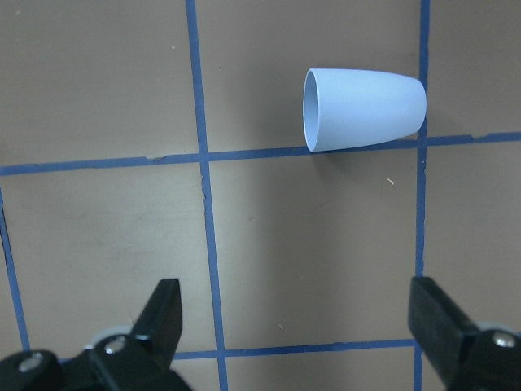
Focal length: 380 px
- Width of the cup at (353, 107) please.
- 0.069 meters
